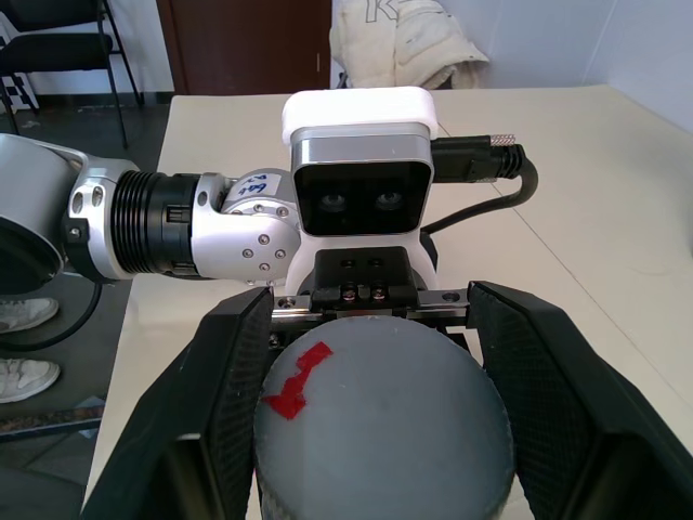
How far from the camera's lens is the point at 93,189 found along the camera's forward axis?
0.653 ft

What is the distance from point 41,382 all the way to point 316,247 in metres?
1.312

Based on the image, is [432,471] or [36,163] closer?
[432,471]

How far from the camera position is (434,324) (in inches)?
5.47

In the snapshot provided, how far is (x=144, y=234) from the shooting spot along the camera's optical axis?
0.206m

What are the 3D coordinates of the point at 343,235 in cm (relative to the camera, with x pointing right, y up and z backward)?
(0.1, 0.8, -14.9)

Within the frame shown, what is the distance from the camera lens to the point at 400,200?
131 millimetres

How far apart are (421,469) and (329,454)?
16 millimetres

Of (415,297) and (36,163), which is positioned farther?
(36,163)

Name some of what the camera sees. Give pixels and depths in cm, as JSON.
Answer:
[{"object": "ribbed grey lid", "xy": [379, 421], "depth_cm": 7.7}]

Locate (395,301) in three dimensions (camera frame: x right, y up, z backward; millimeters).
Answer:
(17, -14, -135)

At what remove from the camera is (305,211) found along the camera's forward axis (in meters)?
0.135

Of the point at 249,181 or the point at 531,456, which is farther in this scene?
the point at 249,181

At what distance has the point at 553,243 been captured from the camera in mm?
439

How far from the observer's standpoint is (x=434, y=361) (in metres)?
0.087

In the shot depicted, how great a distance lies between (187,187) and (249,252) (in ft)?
0.144

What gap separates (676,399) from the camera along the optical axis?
309 mm

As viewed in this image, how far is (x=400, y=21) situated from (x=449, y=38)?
0.524 feet
